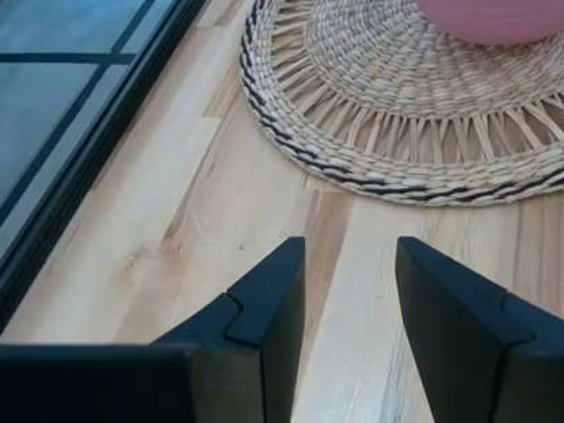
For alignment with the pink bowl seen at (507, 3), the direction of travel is right.
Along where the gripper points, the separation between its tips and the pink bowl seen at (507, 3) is 17.8 centimeters.
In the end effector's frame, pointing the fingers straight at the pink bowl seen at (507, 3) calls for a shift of 10.2 centimeters right and 6.7 centimeters up.
